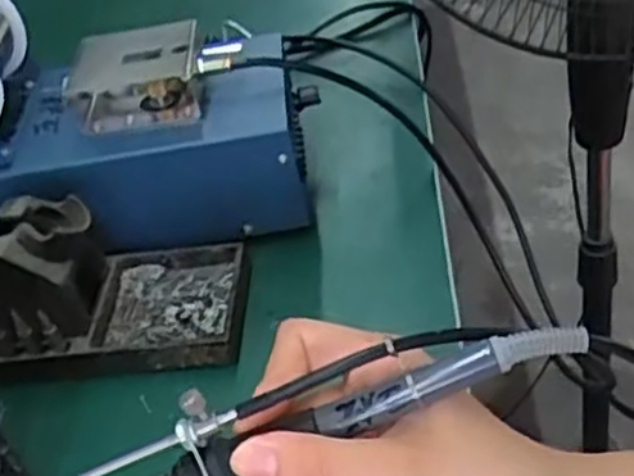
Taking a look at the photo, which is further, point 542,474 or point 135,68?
point 135,68

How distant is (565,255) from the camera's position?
1545mm

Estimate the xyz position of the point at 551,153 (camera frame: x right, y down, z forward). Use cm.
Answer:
(50.5, -18.2, 183.1)

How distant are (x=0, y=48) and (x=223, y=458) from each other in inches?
12.06

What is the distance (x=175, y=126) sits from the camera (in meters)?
0.469

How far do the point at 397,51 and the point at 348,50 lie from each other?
35mm

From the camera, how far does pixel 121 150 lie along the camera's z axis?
45.7 centimetres

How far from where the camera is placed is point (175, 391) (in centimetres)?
41.4

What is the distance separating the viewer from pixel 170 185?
462 mm

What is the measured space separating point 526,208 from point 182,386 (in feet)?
4.418

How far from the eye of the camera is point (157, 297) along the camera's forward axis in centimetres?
45.9

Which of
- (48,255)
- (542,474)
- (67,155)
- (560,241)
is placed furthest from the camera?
(560,241)

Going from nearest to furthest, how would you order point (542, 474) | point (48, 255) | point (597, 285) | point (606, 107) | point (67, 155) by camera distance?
point (542, 474) < point (48, 255) < point (67, 155) < point (606, 107) < point (597, 285)

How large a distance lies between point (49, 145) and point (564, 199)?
1378 mm

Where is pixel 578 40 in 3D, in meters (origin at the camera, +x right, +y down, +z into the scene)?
(0.205, -0.154, 0.669)

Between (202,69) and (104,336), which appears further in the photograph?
(202,69)

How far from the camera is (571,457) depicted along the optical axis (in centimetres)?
30.1

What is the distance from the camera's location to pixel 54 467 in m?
0.386

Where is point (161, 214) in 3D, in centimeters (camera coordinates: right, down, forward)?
(-8.2, -1.2, 47.4)

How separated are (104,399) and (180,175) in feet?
0.397

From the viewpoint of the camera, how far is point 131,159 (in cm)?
45.0

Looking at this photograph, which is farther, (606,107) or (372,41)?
(606,107)

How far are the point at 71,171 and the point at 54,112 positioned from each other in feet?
0.172
